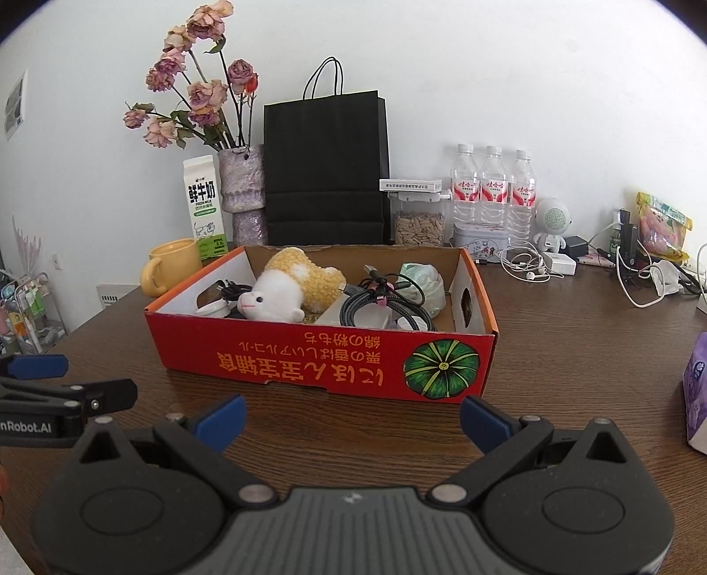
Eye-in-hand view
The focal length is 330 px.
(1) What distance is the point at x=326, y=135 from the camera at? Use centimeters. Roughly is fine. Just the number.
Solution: 57
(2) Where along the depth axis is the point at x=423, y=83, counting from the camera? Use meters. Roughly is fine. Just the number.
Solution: 0.56
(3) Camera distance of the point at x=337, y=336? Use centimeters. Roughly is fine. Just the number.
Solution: 25
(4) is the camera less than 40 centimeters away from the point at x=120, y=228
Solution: no
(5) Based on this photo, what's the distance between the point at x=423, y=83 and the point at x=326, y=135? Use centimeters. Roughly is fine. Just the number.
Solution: 25
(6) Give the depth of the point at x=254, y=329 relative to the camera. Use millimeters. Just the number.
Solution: 261
